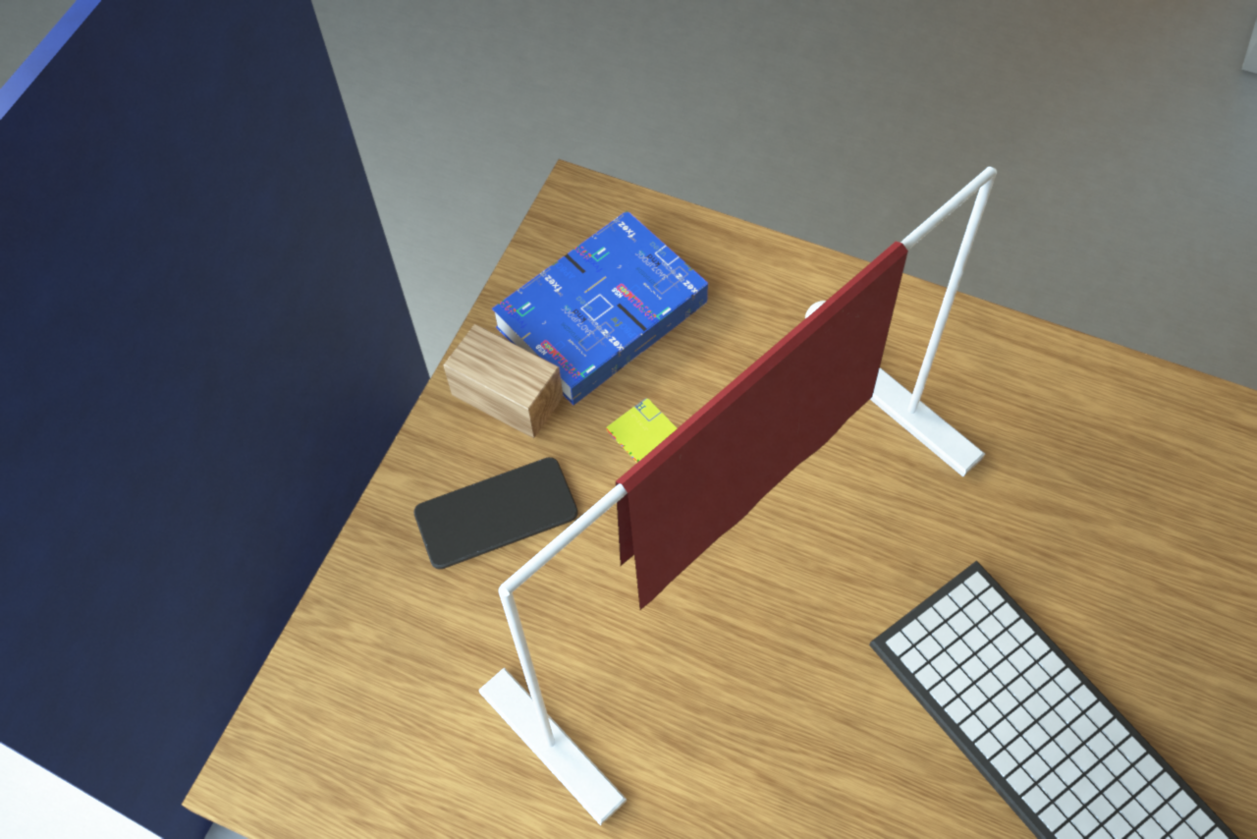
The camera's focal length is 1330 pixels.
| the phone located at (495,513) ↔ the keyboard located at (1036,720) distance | 1.7 feet |
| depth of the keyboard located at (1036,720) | 3.8 feet |
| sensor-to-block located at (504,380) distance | 4.2 feet |
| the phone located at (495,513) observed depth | 4.2 feet |
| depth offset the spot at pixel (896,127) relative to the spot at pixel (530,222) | 3.7 feet |
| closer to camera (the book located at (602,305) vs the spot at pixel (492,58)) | the book located at (602,305) |
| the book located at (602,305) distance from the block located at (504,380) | 0.5 feet |
